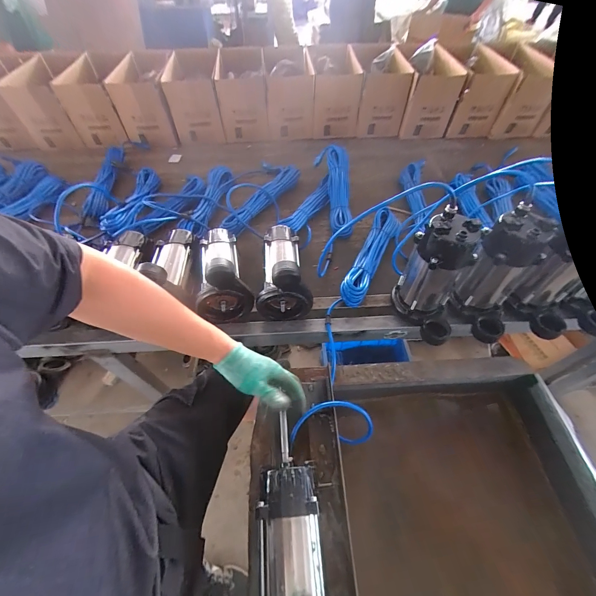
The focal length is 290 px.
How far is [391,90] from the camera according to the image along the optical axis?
3.262 ft

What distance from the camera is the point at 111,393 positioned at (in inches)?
52.26

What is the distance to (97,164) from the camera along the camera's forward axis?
3.392 feet

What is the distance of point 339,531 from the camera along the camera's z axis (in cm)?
44.9

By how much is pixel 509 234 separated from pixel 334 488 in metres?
0.529

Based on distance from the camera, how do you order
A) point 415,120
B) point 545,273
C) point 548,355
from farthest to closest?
point 548,355
point 415,120
point 545,273

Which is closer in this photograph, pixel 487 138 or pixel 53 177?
pixel 53 177

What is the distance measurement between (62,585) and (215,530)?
106.8 cm

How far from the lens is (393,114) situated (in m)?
1.078

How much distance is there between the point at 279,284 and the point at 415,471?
577 mm

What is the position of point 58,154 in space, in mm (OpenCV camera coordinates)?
(-858, -513, 1024)

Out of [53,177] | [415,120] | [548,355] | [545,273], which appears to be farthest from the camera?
[548,355]

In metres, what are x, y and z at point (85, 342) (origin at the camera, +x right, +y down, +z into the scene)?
(-0.461, 0.097, 0.619)

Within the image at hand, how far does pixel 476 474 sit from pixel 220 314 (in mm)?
697

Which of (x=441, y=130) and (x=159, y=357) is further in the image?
(x=159, y=357)

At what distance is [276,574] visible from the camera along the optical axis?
35.3 centimetres

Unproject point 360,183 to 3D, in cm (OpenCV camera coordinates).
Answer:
(20.6, -37.6, 93.6)

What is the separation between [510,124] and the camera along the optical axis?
3.566ft

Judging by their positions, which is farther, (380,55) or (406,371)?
(380,55)

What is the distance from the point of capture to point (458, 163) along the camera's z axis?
3.831 ft

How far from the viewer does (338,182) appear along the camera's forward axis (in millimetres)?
867

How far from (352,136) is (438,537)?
1278 mm

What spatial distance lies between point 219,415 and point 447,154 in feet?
3.969
